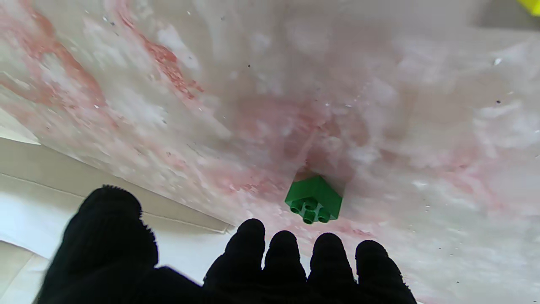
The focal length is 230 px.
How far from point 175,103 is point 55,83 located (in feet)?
0.484

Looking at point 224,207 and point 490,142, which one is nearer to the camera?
point 490,142

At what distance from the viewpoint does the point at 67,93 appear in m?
0.236

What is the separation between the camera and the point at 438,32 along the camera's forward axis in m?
0.096

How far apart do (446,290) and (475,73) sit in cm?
25.9

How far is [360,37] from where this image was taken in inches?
4.28

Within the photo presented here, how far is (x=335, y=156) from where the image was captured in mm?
172

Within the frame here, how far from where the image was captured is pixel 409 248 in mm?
219

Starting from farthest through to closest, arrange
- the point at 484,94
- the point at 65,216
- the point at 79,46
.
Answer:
the point at 65,216 → the point at 79,46 → the point at 484,94

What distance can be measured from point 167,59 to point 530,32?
0.618 ft

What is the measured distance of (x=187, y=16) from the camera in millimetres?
133

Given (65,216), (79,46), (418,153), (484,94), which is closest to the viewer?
(484,94)

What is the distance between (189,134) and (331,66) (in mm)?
145

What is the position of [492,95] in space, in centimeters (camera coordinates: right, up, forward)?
(10.0, 2.8, 10.3)

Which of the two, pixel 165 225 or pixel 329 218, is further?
pixel 165 225

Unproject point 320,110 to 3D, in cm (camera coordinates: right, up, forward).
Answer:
(3.0, 2.9, 14.7)

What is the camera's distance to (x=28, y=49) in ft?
0.672

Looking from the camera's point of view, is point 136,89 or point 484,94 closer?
point 484,94

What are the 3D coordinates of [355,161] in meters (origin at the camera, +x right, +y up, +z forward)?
(0.060, -0.004, 0.168)

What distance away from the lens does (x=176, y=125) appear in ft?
0.696

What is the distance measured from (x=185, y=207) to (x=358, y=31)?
32.1 cm

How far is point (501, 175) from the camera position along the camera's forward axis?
0.130 meters

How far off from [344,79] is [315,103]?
2.4 centimetres
